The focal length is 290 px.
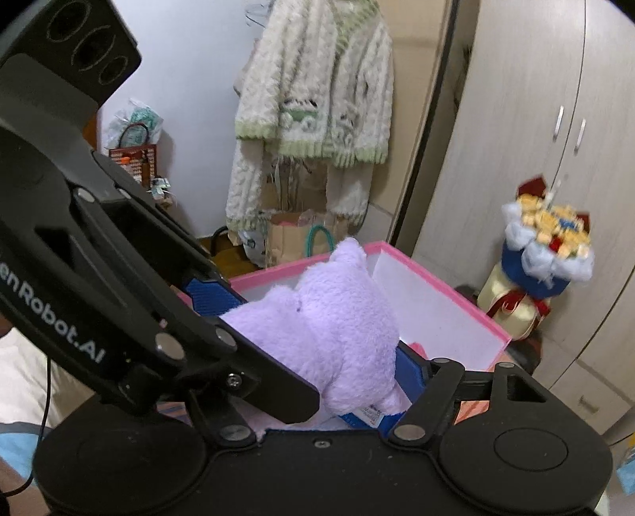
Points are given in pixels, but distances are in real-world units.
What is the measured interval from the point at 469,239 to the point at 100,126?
1.545 meters

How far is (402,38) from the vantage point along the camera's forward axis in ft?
2.713

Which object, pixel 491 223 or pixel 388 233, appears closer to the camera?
pixel 491 223

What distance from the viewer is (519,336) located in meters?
0.628

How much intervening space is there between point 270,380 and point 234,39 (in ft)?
5.024

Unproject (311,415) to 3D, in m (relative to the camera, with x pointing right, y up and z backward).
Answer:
(-0.003, -0.049, -0.099)

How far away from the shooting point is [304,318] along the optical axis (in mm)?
121

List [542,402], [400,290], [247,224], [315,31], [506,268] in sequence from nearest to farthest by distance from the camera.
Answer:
[542,402] → [400,290] → [506,268] → [315,31] → [247,224]

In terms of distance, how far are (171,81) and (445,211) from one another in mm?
1267

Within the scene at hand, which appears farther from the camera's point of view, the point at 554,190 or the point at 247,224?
the point at 247,224

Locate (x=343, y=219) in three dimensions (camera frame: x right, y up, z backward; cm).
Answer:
(9.4, 25.5, -121.6)

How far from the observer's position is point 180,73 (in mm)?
976

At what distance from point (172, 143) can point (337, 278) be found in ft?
4.606

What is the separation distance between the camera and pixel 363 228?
129.4 cm

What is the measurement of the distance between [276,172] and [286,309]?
1.423 m

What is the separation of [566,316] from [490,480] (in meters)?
0.956

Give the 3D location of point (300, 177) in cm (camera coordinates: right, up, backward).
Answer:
(-10.2, 51.7, -142.2)

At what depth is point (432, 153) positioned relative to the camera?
40.56 inches

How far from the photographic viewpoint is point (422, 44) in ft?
2.592

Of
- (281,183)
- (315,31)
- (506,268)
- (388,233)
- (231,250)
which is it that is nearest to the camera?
(506,268)

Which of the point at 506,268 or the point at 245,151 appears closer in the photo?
the point at 506,268

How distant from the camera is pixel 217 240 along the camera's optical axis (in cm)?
161.6

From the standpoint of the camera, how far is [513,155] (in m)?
0.664
